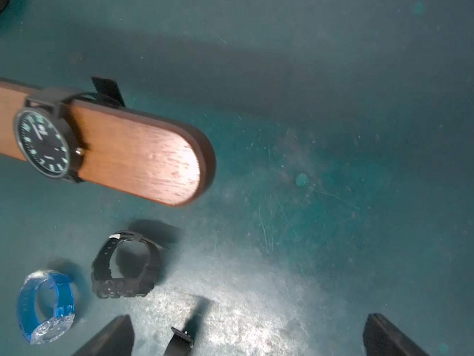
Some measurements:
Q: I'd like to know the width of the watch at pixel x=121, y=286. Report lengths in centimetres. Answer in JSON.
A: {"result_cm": 7.8}
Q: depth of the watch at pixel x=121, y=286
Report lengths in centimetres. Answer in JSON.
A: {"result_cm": 24.8}
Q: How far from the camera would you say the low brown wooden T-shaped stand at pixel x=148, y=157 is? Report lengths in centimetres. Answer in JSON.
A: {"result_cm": 13.9}
